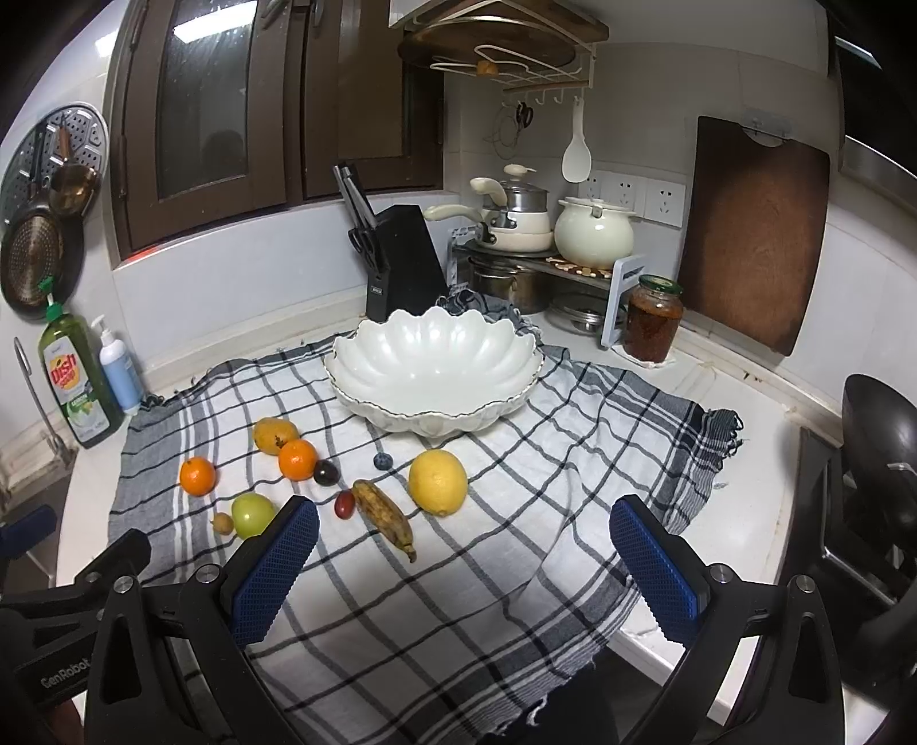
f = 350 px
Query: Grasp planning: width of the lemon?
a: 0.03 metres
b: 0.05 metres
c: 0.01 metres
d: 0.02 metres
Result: b
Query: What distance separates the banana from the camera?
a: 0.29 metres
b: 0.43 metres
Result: a
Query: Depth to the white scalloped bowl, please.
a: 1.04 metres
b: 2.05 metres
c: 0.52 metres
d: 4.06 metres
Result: c
